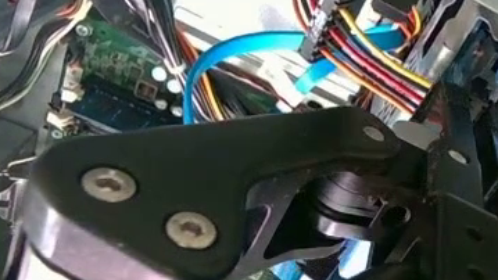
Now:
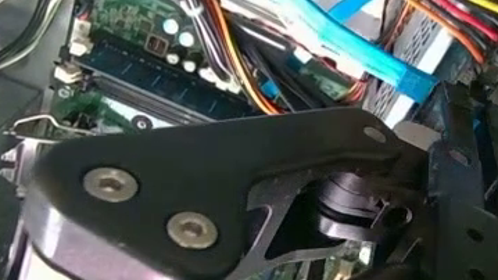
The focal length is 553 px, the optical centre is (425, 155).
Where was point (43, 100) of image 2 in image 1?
[38, 140]
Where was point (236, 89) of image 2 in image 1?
hidden
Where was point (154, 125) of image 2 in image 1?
hidden
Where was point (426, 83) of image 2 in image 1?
hidden
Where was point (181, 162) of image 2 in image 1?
on the gripper
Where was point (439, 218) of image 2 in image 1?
on the gripper
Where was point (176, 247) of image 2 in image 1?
on the gripper
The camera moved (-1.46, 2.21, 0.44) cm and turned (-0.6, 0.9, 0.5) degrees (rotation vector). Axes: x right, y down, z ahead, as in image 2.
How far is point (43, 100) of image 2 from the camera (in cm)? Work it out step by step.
Match in image 1: (38, 140)
Lens distortion: too large to triangulate
Depth ≈ 32.3 cm
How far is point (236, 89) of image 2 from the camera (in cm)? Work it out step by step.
Match in image 1: hidden, so can't triangulate
Depth ≈ 29.0 cm
